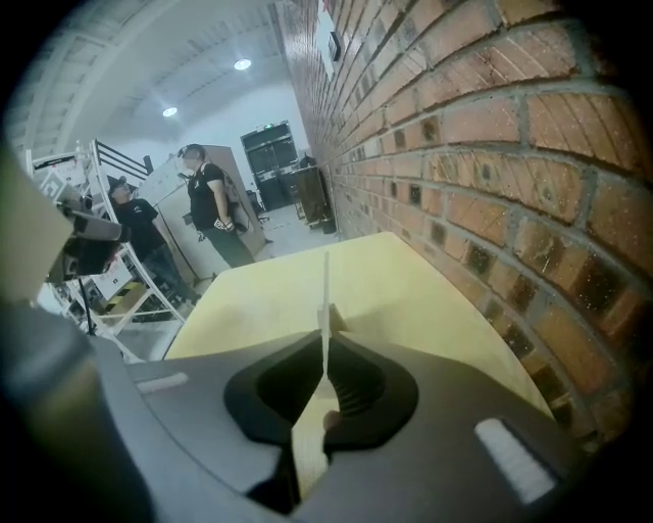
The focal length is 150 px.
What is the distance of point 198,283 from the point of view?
204.4 cm

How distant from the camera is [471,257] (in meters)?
0.18

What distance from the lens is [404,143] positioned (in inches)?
10.21

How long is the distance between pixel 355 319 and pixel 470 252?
20.8 cm

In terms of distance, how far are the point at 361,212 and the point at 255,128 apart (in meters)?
5.30

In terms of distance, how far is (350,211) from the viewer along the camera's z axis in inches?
41.75

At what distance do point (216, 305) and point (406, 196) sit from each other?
541mm

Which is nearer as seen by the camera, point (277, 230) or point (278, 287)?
point (278, 287)

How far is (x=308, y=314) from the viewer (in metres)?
0.27

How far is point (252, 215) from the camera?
246.3cm

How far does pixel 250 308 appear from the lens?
311 mm

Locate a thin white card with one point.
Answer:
(327, 290)

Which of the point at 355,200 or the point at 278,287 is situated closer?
the point at 278,287

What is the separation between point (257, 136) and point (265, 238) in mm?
3804

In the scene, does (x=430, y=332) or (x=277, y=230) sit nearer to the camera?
(x=430, y=332)

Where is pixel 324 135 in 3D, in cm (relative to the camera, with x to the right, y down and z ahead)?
(-2.1, -101.9, 112.2)

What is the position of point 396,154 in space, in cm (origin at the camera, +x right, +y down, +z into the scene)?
(16.0, -23.3, 30.5)

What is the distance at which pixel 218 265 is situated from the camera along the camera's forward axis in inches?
77.73
